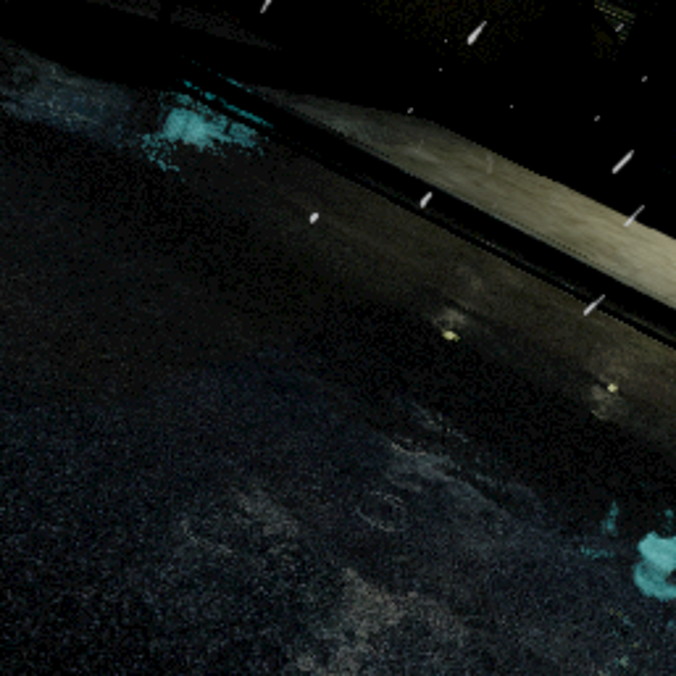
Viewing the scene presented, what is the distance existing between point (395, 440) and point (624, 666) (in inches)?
65.6

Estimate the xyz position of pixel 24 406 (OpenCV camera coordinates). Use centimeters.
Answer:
(-118, 29, 367)

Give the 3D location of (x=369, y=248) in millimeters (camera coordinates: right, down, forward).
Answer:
(324, -740, 7449)

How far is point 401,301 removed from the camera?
21.1 feet

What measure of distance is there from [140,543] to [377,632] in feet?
2.85

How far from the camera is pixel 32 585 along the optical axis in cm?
276

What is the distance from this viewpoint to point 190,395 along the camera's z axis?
163 inches

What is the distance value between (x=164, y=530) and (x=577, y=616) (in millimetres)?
1667

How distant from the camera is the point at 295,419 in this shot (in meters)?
4.22

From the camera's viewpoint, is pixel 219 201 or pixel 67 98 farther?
pixel 67 98

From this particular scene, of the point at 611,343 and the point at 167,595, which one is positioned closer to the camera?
the point at 167,595

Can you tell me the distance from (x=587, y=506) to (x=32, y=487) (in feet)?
8.56

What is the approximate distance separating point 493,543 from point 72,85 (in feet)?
23.3

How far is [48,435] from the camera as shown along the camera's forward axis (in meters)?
3.52

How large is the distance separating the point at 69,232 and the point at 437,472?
2.76 m

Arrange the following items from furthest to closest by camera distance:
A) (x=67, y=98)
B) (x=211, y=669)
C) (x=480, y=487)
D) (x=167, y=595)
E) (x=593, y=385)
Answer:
1. (x=67, y=98)
2. (x=593, y=385)
3. (x=480, y=487)
4. (x=167, y=595)
5. (x=211, y=669)

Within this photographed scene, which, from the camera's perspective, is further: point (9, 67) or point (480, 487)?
point (9, 67)

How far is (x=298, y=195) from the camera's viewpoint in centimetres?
827

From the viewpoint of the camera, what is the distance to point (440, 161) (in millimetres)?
11510

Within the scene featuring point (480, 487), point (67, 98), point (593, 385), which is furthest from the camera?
point (67, 98)

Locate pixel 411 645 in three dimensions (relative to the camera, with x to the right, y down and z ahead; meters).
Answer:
(0.26, 1.10, 2.91)

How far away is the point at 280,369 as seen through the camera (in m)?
4.68

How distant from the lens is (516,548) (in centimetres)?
369
